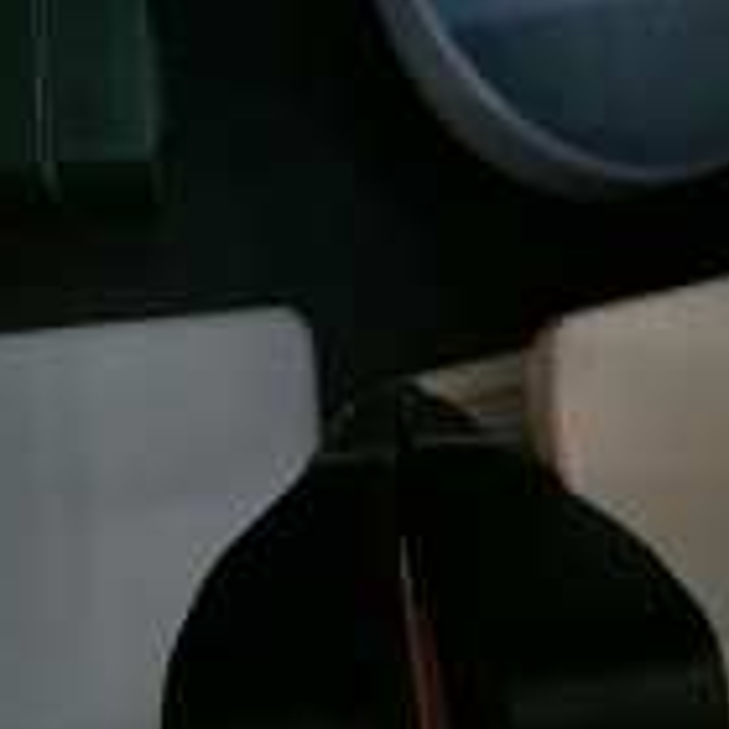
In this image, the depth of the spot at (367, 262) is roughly 21.7 centimetres.
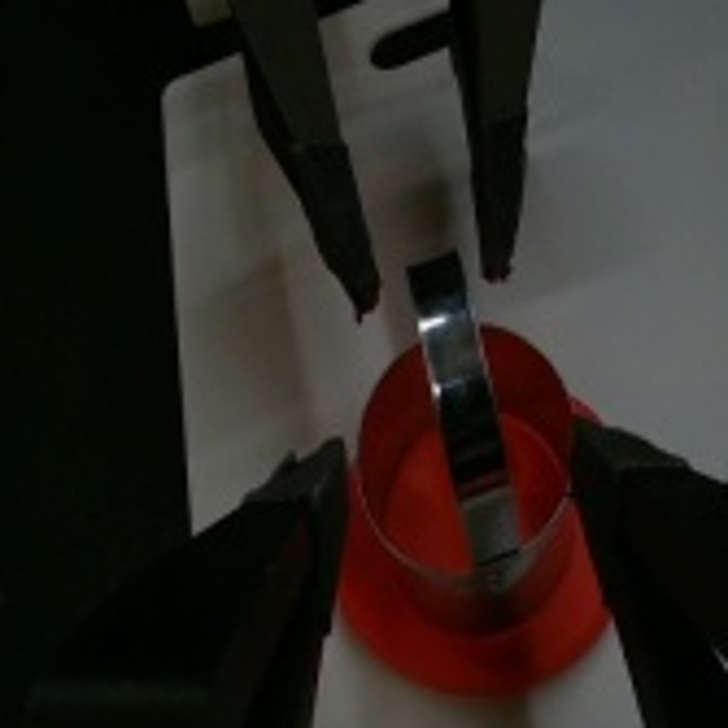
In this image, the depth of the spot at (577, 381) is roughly 20.8 centimetres.
